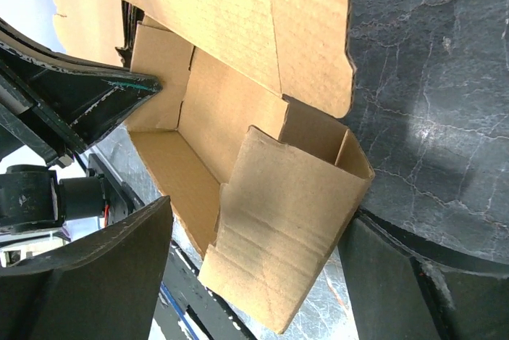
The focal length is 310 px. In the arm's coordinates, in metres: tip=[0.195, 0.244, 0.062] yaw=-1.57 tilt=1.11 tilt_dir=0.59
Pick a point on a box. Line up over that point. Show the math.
Box: pixel (253, 159)
Where the gripper would land: (252, 202)
Error right in the image ≈ 0.020 m
Error up in the image ≈ 0.021 m
Image right, in the arm's axes = (cos(yaw), sin(yaw)) = (cos(-1.57), sin(-1.57)) = (0.001, -1.000)
Image up, in the arm's axes = (-sin(yaw), cos(yaw)) = (1.000, 0.001)
Move = error right × image right + error up × image up = 0.020 × (0.001, -1.000) + 0.021 × (1.000, 0.001) = (0.021, -0.020) m
Target = tip + move = (0.195, 0.244) + (0.021, -0.020) = (0.216, 0.224) m
Length of the move = √(0.021² + (-0.020)²) = 0.029 m
Already lined up (within 0.02 m)? 0.029 ≥ 0.02, so no
